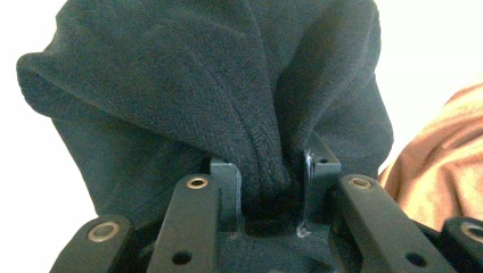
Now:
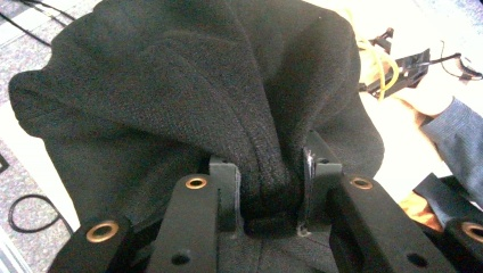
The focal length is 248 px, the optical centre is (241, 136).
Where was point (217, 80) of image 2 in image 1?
moved
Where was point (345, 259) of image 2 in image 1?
on the gripper
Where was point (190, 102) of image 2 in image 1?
moved
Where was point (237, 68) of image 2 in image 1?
moved
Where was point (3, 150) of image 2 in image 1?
out of view
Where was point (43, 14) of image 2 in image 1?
out of view
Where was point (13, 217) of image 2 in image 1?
out of view
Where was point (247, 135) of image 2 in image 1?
moved
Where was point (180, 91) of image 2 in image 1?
moved
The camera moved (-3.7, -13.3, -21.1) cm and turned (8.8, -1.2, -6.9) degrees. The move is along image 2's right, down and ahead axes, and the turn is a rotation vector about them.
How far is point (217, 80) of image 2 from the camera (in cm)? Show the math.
In image 1: it moved, so can't triangulate
Depth: about 9.4 cm
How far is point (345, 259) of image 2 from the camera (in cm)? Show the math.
In image 1: it moves with the camera, so can't triangulate
Depth: about 6.6 cm
